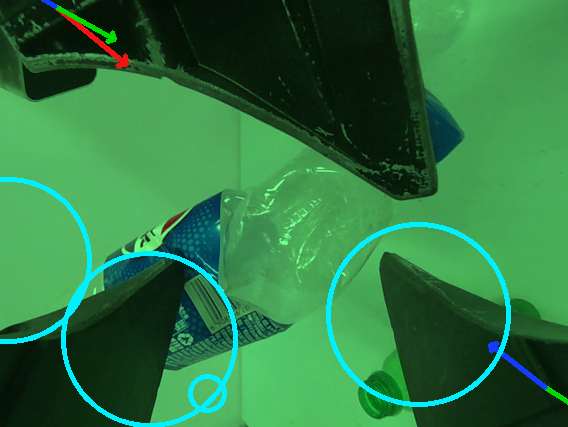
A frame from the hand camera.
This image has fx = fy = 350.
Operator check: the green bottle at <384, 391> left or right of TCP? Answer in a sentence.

I'd say right.

